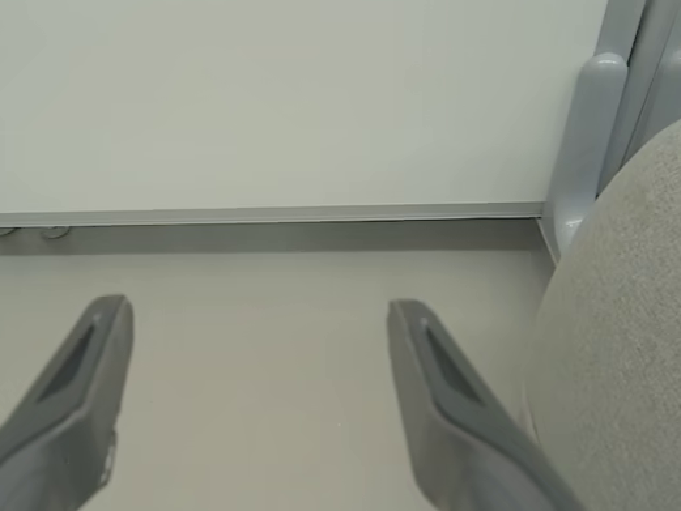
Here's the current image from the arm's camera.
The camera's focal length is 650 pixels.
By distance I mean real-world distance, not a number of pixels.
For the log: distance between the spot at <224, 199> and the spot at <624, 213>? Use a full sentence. The estimated distance from the spot at <624, 213> to the spot at <224, 199> is 16.6 inches.
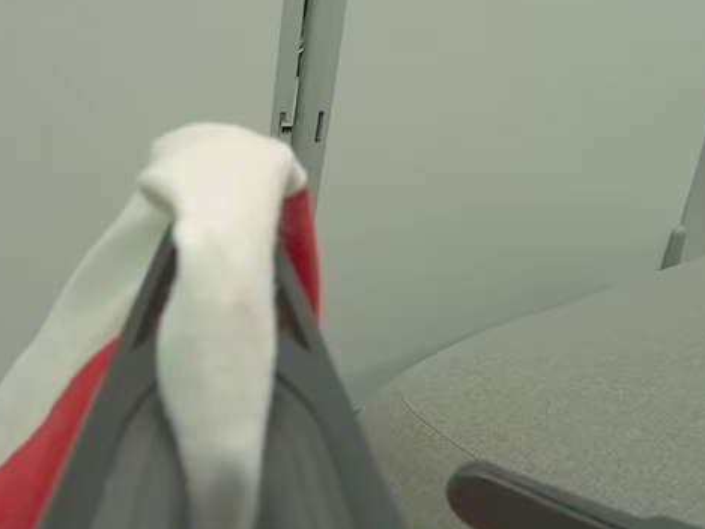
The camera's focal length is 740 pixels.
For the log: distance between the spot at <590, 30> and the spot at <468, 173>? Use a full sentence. The estimated distance from the spot at <468, 173> to the spot at <590, 30> is 11.0 inches.
